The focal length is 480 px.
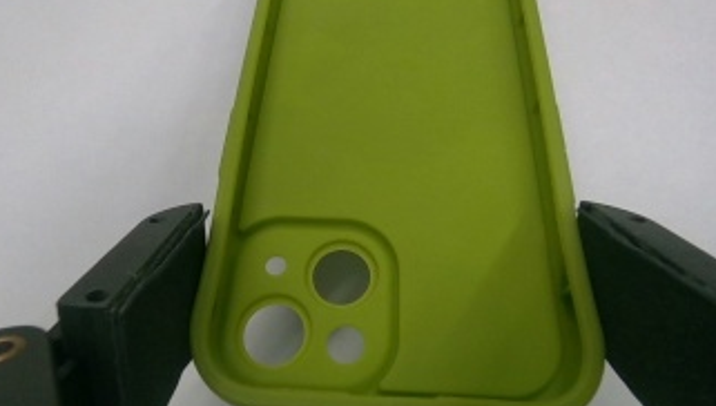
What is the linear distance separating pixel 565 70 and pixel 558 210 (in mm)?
98

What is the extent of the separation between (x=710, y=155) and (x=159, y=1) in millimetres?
203

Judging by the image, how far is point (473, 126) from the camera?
108mm

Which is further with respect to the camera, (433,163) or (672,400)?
(433,163)

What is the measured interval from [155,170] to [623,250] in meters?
0.13

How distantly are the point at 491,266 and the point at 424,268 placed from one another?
0.01 meters

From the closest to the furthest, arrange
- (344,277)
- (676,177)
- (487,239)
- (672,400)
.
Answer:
(672,400), (487,239), (344,277), (676,177)

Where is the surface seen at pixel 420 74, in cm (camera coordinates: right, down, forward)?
(1.5, -3.2, 12.0)

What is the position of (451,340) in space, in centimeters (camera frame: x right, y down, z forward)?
(1.6, 2.4, 8.5)

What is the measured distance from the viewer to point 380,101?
0.375 ft

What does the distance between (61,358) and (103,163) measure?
0.355 ft

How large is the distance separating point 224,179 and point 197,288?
0.02 metres

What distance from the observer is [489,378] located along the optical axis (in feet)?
0.27

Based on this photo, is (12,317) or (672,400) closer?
(672,400)

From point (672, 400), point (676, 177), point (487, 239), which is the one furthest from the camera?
point (676, 177)

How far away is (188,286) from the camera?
0.08m

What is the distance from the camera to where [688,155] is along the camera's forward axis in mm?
155

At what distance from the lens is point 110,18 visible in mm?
184

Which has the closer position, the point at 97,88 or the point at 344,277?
the point at 344,277

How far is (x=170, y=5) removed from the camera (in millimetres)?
186

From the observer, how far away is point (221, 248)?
0.09 m

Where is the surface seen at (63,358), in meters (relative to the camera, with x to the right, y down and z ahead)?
(-0.039, 0.021, 0.062)

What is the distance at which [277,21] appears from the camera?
0.14 meters
